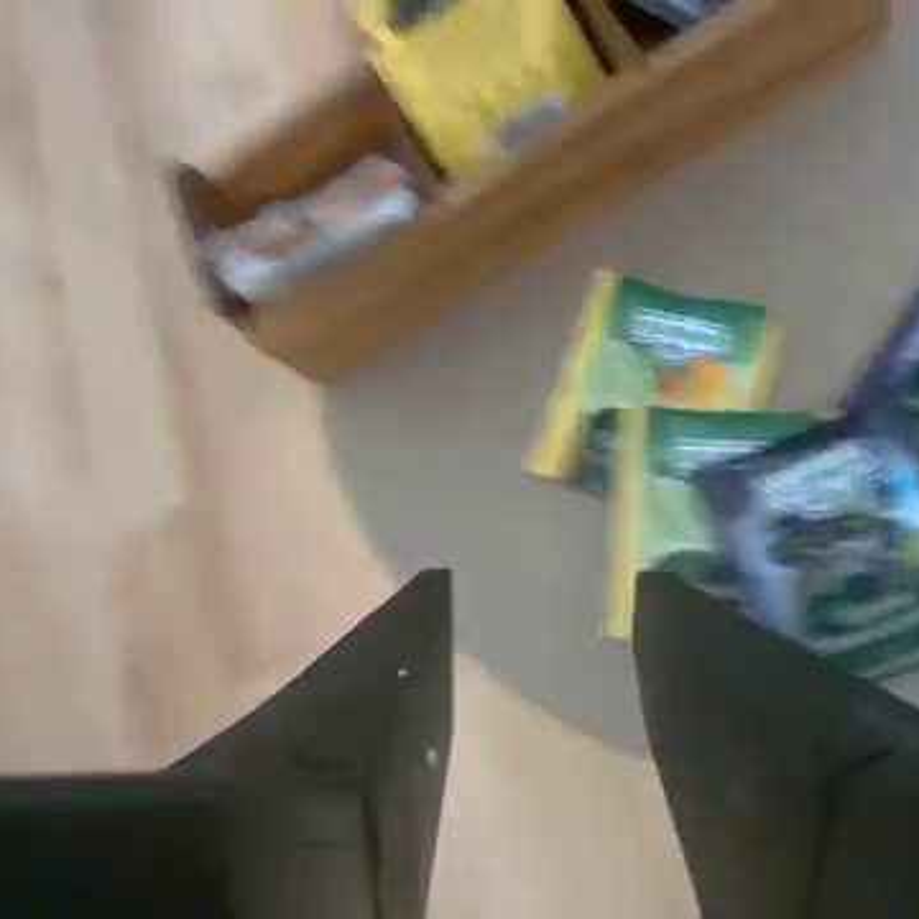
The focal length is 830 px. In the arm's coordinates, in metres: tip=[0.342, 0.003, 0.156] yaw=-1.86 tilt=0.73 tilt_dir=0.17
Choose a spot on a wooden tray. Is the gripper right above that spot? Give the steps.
Wooden tray: pixel (767, 47)
Going straight down, the gripper lands at: (703, 663)
Error right in the picture ≈ 0.038 m
Error up in the picture ≈ 0.190 m
Picture right, in the arm's axes = (cos(yaw), sin(yaw)) = (cos(-1.86), sin(-1.86)) = (-0.285, -0.958)
Picture up, in the arm's axes = (-sin(yaw), cos(yaw)) = (0.958, -0.285)
Move = error right × picture right + error up × picture up = 0.038 × (-0.285, -0.958) + 0.190 × (0.958, -0.285) = (0.171, -0.091) m
Goal = tip + move = (0.342, 0.003) + (0.171, -0.091) = (0.513, -0.088) m
Distance to move = √(0.171² + (-0.091)²) = 0.194 m
Lined up (within 0.02 m)? 0.194 ≥ 0.02, so no
